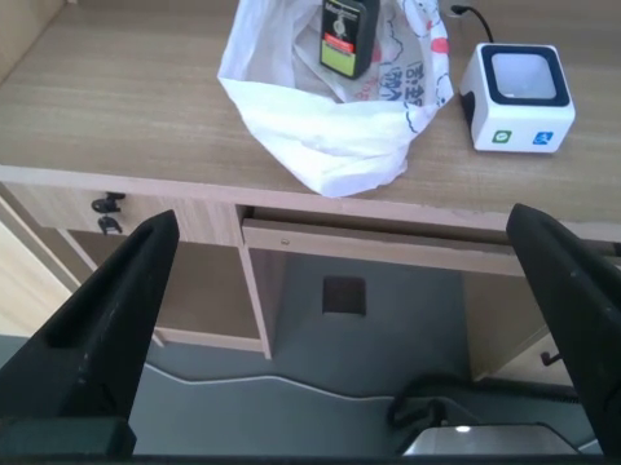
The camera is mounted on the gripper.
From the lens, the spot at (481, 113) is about 458 millimetres away.
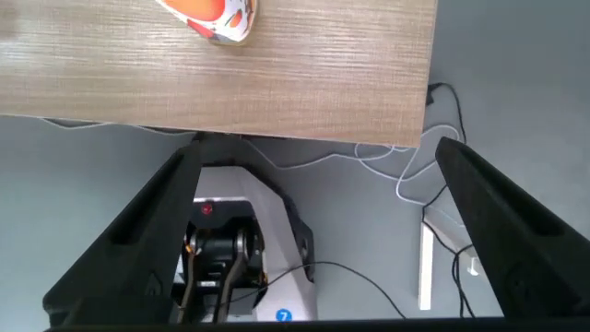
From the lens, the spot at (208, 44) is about 308 millimetres away.
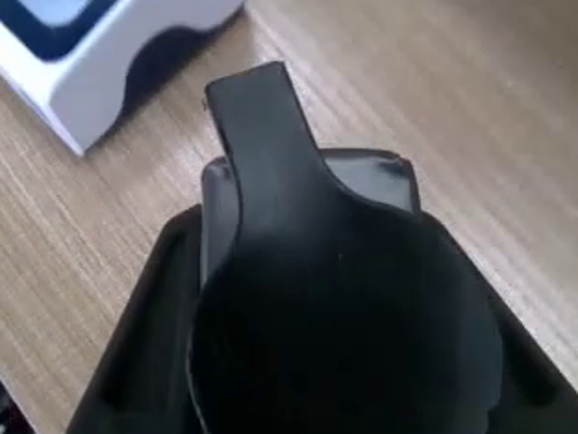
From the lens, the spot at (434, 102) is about 275 millimetres away.
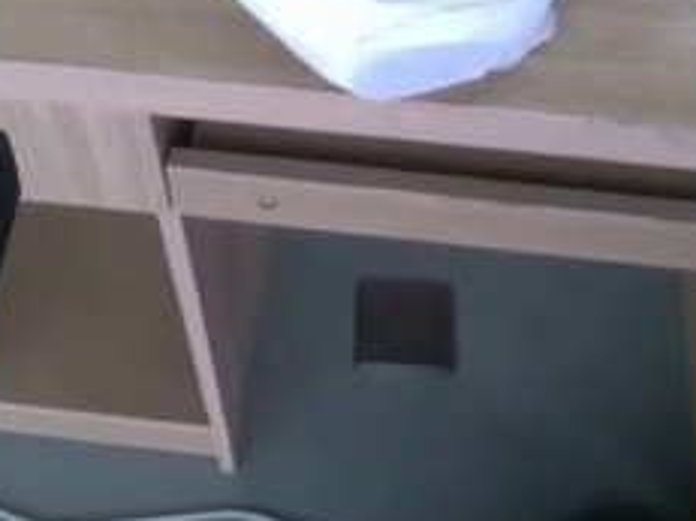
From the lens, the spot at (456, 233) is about 555 millimetres away.
